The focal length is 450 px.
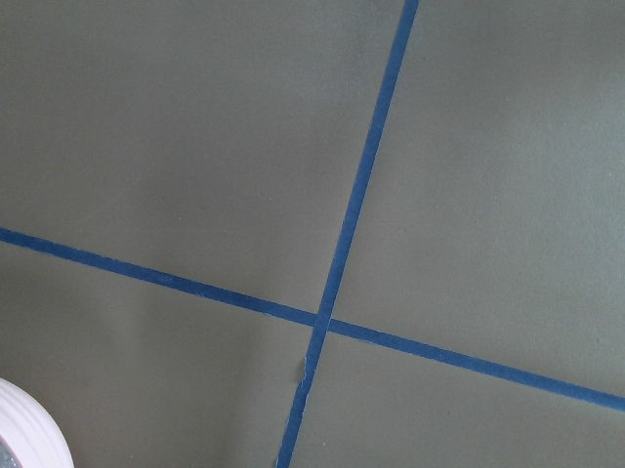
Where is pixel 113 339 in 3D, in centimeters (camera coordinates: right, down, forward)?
(-15.0, 8.1, 33.9)

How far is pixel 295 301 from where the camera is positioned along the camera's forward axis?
13.33 inches

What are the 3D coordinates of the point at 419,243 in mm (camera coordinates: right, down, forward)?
(79, 8, 338)

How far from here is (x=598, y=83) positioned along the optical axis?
1.111ft

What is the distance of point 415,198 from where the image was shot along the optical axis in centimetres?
33.9

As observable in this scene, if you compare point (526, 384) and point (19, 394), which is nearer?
point (19, 394)

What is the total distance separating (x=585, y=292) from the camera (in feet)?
1.11

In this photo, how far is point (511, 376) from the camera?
13.31 inches

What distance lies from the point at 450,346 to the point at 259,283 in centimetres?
15.1

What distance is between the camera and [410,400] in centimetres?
33.8

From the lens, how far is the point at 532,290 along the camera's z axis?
13.32 inches

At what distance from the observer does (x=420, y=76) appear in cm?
33.9

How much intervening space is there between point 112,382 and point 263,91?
24.6cm

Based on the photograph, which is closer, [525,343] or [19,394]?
[19,394]

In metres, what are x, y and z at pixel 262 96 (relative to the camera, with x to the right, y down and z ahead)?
(-0.039, -0.103, 0.339)

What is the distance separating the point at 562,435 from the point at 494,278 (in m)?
0.13

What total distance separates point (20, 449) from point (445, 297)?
28.3cm

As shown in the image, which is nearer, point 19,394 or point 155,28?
point 19,394

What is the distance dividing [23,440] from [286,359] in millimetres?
168

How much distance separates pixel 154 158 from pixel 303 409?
219 mm

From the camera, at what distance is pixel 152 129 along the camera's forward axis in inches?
13.37
